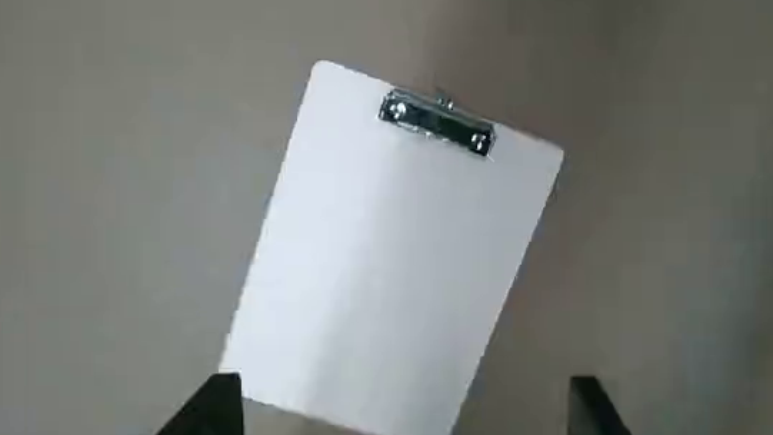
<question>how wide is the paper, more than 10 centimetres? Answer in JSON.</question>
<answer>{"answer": true}</answer>
